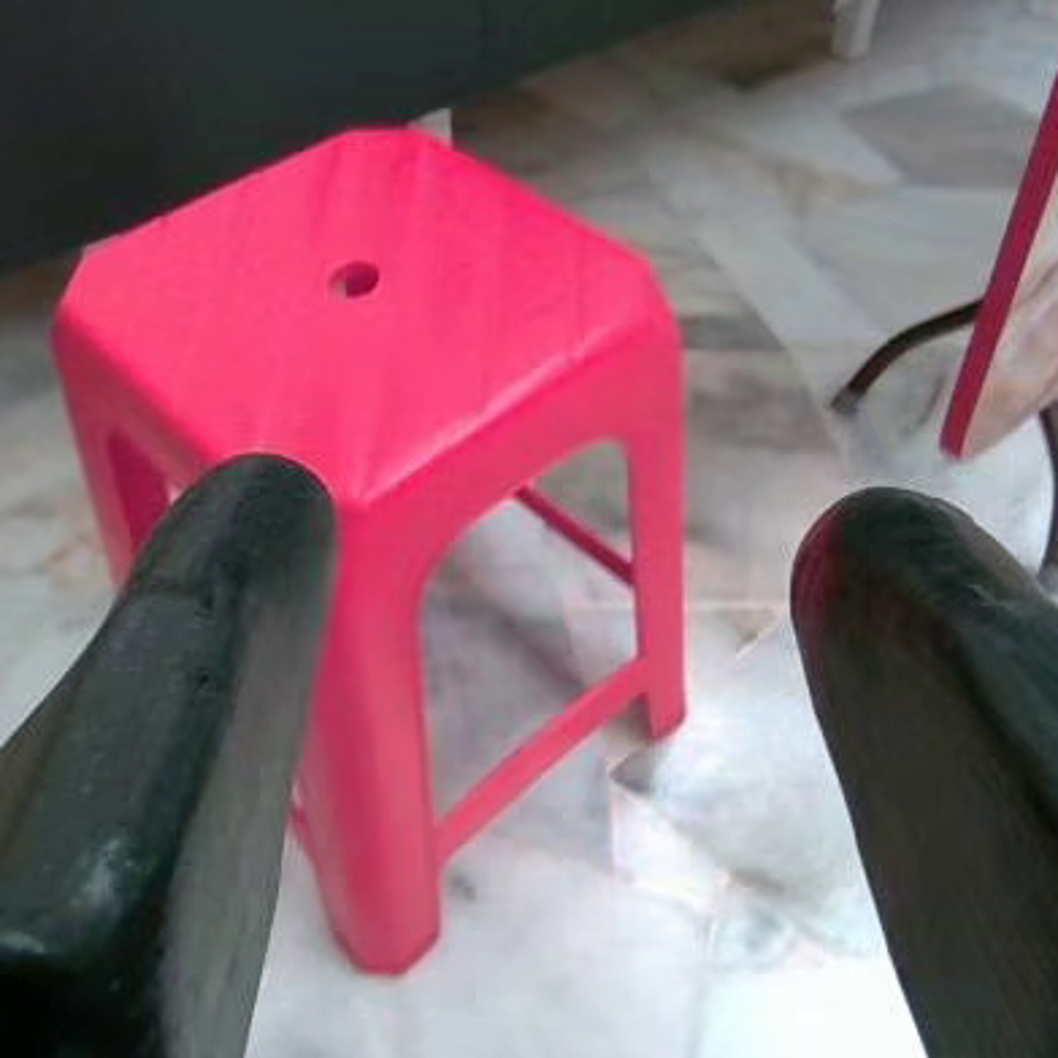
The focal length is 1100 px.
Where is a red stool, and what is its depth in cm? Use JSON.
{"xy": [377, 315], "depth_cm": 59.9}
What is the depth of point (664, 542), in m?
0.74
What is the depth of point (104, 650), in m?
0.07
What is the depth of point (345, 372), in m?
0.57
